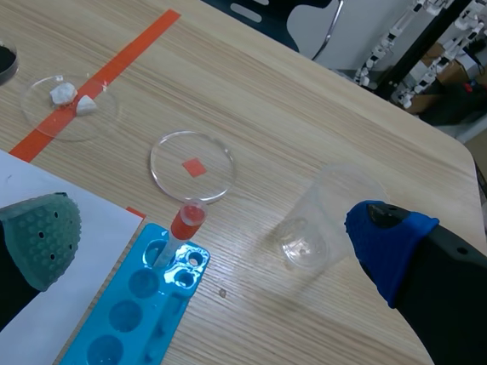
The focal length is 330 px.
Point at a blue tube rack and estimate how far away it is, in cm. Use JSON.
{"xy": [130, 331], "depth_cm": 19.8}
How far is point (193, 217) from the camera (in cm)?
14.9
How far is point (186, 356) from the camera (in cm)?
25.1
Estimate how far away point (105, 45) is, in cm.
38.4
